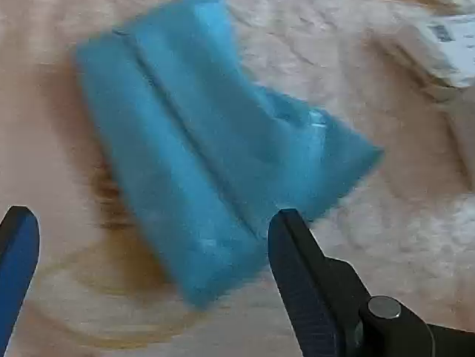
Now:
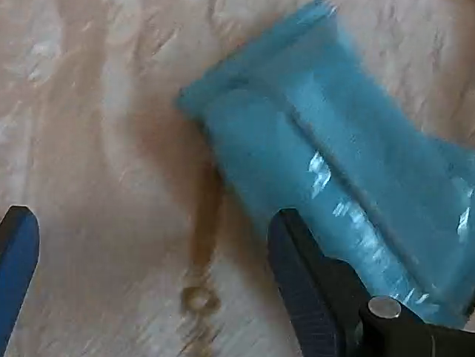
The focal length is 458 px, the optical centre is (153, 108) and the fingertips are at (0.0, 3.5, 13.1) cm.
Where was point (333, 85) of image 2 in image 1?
[175, 32]
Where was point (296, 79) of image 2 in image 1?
[148, 27]
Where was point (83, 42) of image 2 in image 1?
[14, 22]
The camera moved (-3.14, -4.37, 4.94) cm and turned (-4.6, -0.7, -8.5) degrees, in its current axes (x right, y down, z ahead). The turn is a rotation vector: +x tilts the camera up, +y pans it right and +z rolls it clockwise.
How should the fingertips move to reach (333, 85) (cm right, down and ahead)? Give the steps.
Match in image 1: (175, 32)
Lens distortion: too large to triangulate
Estimated depth ≈ 13.8 cm
Right of the camera ≈ 5.7 cm
Down from the camera ≈ -0.7 cm
Offset = (right, down, depth) - fingertips = (5.7, -0.7, 13.8) - (0.0, 3.5, 13.1) = (5.7, -4.2, 0.7) cm
Between the fingers? no
